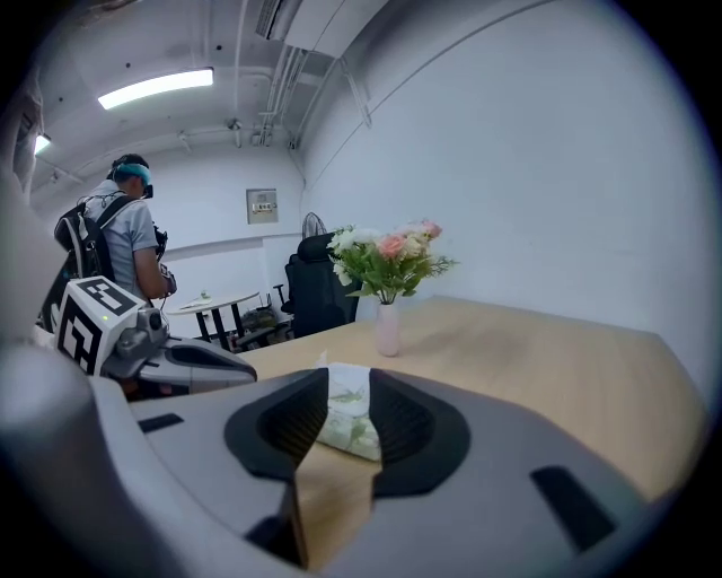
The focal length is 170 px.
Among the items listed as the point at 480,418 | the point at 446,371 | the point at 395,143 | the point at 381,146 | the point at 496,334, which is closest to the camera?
the point at 480,418

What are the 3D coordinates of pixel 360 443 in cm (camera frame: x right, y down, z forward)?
(0.7, 16.9, 14.7)

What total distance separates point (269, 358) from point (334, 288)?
0.57 metres

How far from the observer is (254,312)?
2315mm

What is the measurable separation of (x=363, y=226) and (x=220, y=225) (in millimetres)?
2156

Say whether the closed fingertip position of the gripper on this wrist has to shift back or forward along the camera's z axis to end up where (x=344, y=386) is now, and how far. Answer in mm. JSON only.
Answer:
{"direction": "forward", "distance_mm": 101}

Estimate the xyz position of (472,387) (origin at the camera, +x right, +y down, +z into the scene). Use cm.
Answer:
(20.6, 17.4, 23.7)

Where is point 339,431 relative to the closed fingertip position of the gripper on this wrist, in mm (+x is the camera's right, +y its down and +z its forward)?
(-10, 108, 51)

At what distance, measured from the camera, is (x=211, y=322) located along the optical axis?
6.918 feet

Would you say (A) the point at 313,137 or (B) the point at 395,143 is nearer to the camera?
(B) the point at 395,143

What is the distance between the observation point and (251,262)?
232.8 centimetres

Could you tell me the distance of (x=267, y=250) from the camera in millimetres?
2423

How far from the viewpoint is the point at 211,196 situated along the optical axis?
1.85 metres

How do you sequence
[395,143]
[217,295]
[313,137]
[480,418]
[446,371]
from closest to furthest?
[480,418], [446,371], [395,143], [313,137], [217,295]

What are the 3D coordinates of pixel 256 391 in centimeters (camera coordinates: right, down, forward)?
(-4.4, 4.6, 6.3)

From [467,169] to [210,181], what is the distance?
3.06 m

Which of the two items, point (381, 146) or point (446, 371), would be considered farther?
point (381, 146)

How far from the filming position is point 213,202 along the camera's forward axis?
1889 mm

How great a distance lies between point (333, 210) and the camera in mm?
1712

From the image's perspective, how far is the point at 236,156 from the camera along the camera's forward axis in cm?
190.2

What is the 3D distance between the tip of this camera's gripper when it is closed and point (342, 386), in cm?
12.7

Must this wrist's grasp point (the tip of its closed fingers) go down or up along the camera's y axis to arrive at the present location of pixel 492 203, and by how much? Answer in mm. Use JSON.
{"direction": "up", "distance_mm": 391}

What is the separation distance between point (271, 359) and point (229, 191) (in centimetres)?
277.0

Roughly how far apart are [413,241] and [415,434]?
27.9 centimetres

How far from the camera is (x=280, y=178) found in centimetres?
231.0

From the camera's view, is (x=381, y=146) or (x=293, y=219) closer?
(x=381, y=146)

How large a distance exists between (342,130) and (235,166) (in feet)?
5.96
